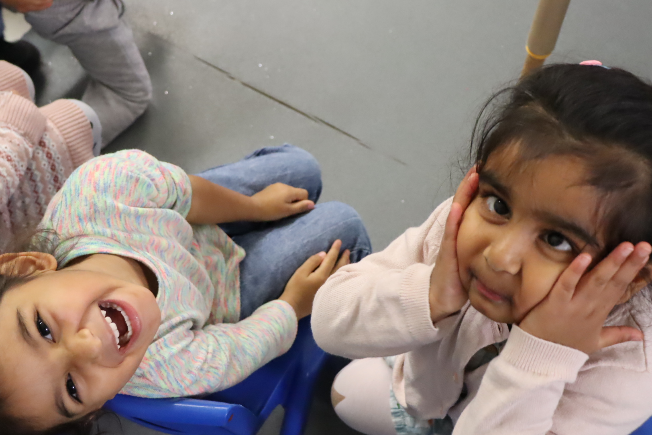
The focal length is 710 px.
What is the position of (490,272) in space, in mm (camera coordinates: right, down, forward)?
(129, 44, 573)

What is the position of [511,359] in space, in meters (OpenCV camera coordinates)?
(0.15, 0.12, 0.59)

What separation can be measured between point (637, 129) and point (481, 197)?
13 centimetres

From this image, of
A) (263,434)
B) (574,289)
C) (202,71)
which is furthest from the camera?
(202,71)

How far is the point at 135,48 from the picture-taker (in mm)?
1366

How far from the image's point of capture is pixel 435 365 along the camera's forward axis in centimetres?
75

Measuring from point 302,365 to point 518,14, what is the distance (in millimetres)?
950

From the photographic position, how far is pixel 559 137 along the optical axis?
55cm

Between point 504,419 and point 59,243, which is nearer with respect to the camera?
point 504,419

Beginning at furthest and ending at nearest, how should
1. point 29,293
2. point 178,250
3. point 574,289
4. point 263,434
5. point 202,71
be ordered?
point 202,71 > point 263,434 > point 178,250 > point 29,293 > point 574,289

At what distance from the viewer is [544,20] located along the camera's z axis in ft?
3.95

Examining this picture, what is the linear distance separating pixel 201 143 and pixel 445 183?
476 millimetres

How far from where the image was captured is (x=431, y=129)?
4.56 feet

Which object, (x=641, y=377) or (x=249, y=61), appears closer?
(x=641, y=377)

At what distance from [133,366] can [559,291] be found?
16.1 inches

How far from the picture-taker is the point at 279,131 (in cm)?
140

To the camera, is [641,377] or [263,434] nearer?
[641,377]

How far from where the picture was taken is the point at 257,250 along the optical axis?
3.31 ft

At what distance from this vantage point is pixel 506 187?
57 cm

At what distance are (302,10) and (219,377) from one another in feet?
3.27

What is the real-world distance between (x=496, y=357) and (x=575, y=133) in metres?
0.22

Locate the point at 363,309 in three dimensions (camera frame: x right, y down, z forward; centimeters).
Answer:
(4, 9, 71)

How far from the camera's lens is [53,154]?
106 cm
